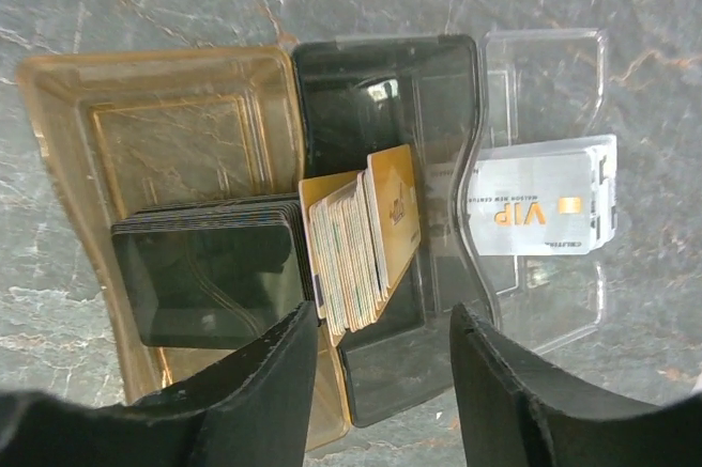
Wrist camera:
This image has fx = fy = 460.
(1) How far ahead of the fingertips, in the direction they point, is the amber translucent compartment box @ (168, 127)? Tell me briefly.
Solution: 9.5cm more.
(2) Does the amber translucent compartment box lie left or right of the jaws? Tell me briefly.
Solution: Left.
